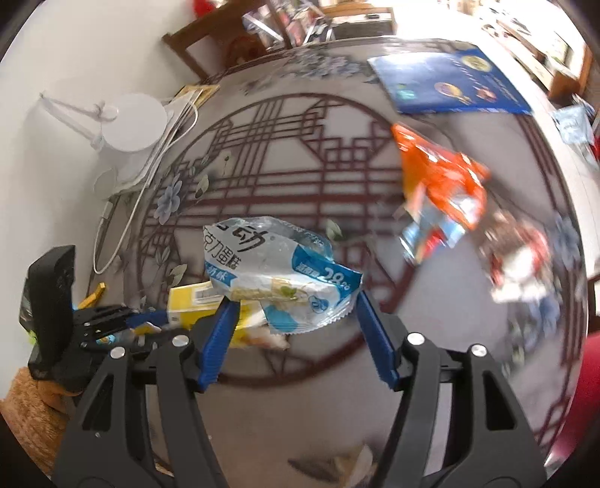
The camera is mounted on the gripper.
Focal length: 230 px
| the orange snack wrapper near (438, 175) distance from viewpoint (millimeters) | 150 |
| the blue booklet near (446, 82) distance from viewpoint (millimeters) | 238 |
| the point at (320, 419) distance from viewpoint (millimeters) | 157 |
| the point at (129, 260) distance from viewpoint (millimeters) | 327 |
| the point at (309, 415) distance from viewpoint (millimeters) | 162 |
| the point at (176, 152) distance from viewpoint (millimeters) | 396 |
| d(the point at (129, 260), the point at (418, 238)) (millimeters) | 428 |
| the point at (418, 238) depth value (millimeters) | 170 |
